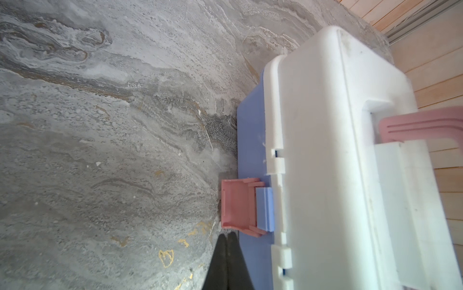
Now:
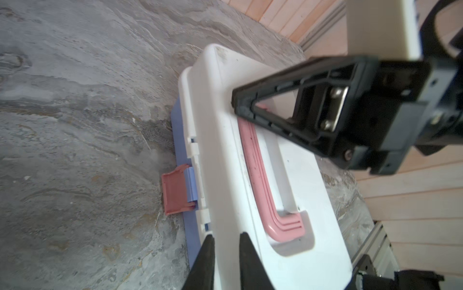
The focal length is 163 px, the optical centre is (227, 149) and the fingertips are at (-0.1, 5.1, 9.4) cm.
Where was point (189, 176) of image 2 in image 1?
[267, 199]
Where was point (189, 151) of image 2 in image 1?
[271, 168]
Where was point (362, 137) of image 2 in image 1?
out of view
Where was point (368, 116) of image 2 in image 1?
out of view
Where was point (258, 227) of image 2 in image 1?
out of view
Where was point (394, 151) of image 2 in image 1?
out of view
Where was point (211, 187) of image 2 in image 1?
[299, 222]
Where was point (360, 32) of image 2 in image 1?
out of view
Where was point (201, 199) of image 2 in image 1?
[282, 233]
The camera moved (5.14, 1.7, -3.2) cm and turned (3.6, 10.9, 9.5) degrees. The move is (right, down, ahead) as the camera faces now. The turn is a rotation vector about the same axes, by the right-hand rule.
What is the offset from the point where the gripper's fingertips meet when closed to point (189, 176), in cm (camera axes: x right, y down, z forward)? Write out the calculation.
In image 1: (267, 199)
Lens distortion: small
Without the rotation = (267, 199) rotated by (-3.6, -10.9, -9.5) degrees = (244, 204)
Parallax in x = 244 - 189 = 55 px
Pixels from centre = 244 - 227 = 17 px
Depth = (focal length * move right - pixels from centre * move ahead) / parallax = (163 * 5.14 - 17 * (-3.2)) / 55 = (837.82 - (-54.4)) / 55 = 892.22 / 55 = 16.2 cm
Right of the camera = (x - centre x) * depth / focal length = (189 - 227) * 16.2 / 163 = -3.8 cm
Down from the camera = (y - centre y) * depth / focal length = (176 - 149) * 16.2 / 163 = 2.7 cm
From the fingertips = (right, down, depth) - fingertips = (-3.8, 2.7, 16.2) - (-0.1, 5.1, 9.4) = (-3.7, -2.4, 6.8) cm
Is that point where the fingertips would close? no
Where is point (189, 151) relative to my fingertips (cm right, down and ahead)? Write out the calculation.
In image 1: (271, 168)
Lens distortion: small
Without the rotation = (271, 168) rotated by (-3.6, -10.9, -9.5) degrees = (243, 173)
Parallax in x = 243 - 189 = 54 px
Pixels from centre = 243 - 227 = 16 px
Depth = (focal length * move right - pixels from centre * move ahead) / parallax = (163 * 5.14 - 16 * (-3.2)) / 54 = (837.82 - (-51.2)) / 54 = 889.02 / 54 = 16.5 cm
Right of the camera = (x - centre x) * depth / focal length = (189 - 227) * 16.5 / 163 = -3.8 cm
Down from the camera = (y - centre y) * depth / focal length = (151 - 149) * 16.5 / 163 = 0.2 cm
From the fingertips = (right, down, depth) - fingertips = (-3.8, 0.2, 16.5) - (-0.1, 5.1, 9.4) = (-3.7, -4.9, 7.1) cm
Is that point where the fingertips would close? no
